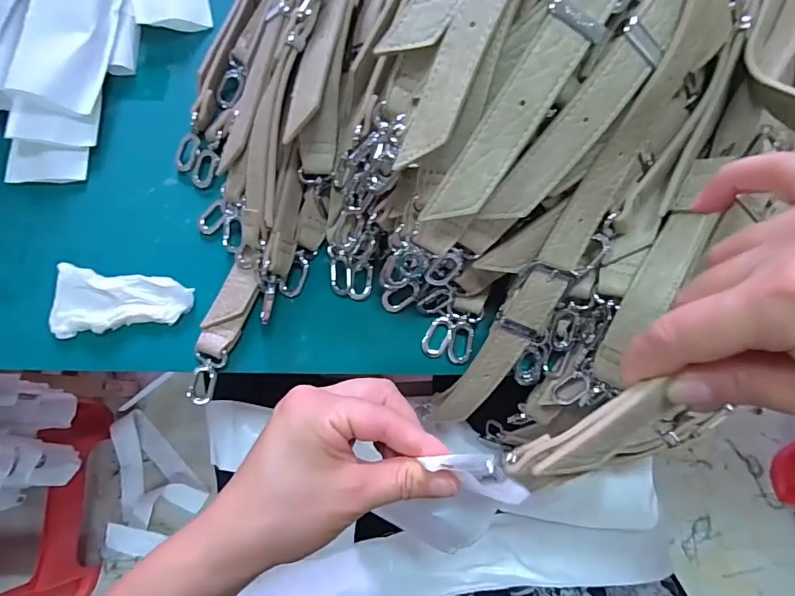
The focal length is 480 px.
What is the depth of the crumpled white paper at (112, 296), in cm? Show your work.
Endpoints: (55, 286), (193, 306)
True span ≈ 9.7 cm
Span in pixels = √((193 - 55)² + (306 - 286)²) = 139 px
Distance = focal length · true span / span in pixels = 480 · 9.7 / 139 = 33.5 cm
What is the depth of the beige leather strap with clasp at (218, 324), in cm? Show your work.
Endpoints: (249, 267), (189, 399)
True span ≈ 10.0 cm
Span in pixels = √((249 - 189)² + (399 - 267)²) = 145 px
Distance = focal length · true span / span in pixels = 480 · 10.0 / 145 = 33.1 cm
